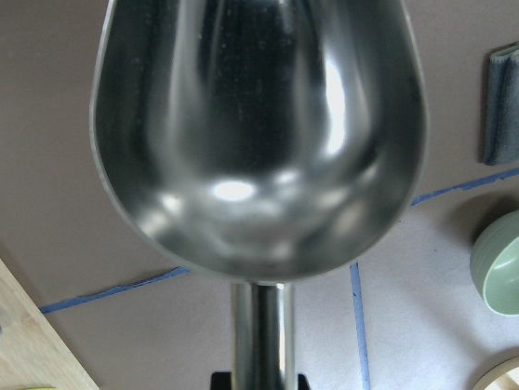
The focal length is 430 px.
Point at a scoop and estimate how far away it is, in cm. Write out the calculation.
Position in the image: (259, 127)
Edges: (98, 166), (418, 166)
Span in pixels = 418 − 98 = 320 px
Actual span ≈ 10.8 cm
Depth = focal length × actual span ÷ span in pixels = 430 × 10.8 ÷ 320 = 14.5 cm
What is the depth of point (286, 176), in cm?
13.1
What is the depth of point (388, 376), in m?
0.598
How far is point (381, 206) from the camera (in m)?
0.126
